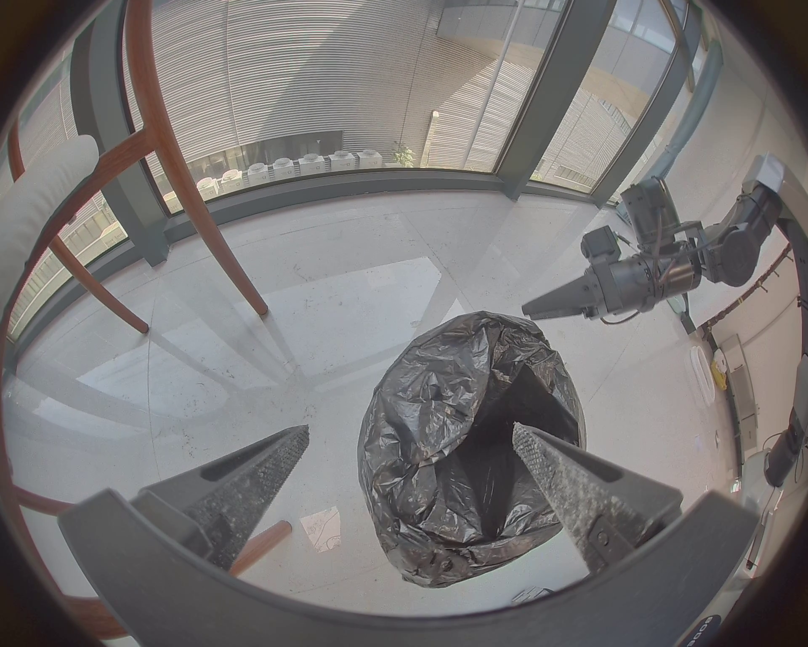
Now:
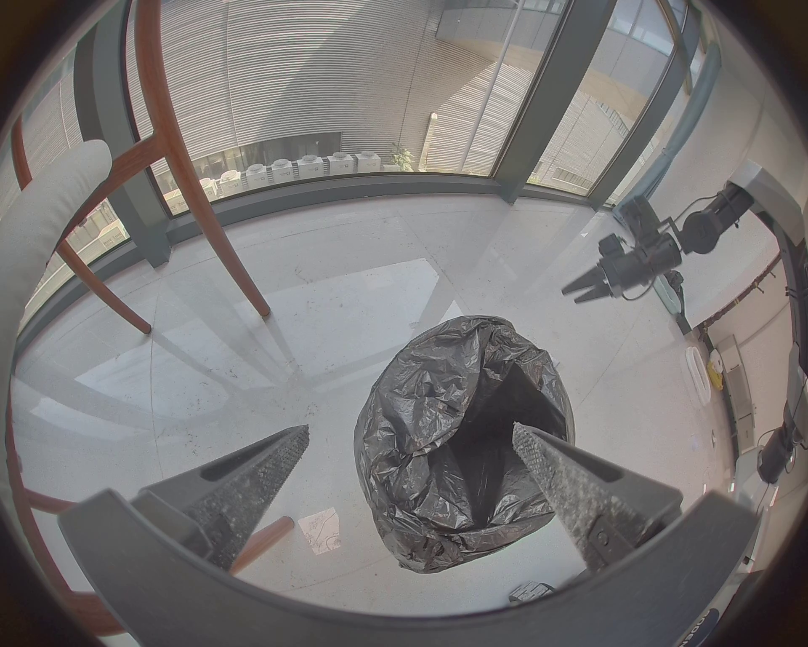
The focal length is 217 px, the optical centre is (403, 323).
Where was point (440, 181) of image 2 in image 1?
[442, 178]
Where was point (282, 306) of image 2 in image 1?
[280, 304]
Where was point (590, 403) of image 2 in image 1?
[595, 403]
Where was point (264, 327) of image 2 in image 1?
[262, 326]
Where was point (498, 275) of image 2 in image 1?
[502, 273]
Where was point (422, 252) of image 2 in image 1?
[424, 250]
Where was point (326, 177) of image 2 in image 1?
[327, 173]
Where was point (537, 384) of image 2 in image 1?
[548, 387]
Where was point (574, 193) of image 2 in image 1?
[577, 191]
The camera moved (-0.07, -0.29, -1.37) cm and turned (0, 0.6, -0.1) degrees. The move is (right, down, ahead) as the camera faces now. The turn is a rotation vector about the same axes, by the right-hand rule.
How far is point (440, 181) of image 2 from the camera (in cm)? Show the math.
In image 1: (442, 178)
Lens distortion: too large to triangulate
Estimated depth ≈ 79.6 cm
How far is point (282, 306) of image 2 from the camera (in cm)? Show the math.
In image 1: (280, 304)
Lens distortion: too large to triangulate
Estimated depth ≈ 46.1 cm
